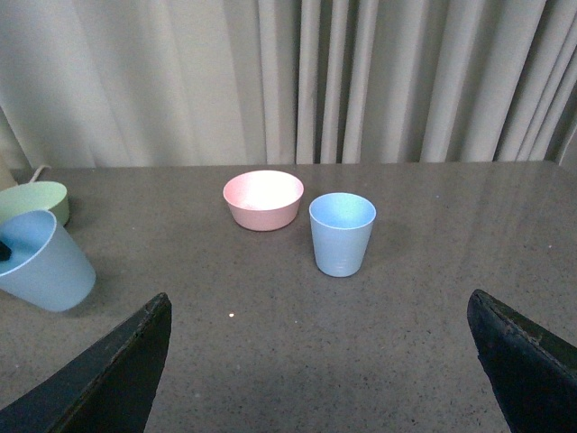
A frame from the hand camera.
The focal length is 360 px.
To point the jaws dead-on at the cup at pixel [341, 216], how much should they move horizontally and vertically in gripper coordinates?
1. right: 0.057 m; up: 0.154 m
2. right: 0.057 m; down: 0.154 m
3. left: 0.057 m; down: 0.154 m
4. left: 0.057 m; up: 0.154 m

2.

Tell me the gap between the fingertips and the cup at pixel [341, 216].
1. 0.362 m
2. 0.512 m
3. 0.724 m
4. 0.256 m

1.

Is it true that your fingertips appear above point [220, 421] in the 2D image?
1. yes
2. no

1.

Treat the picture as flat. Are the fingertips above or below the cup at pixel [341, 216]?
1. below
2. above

1.

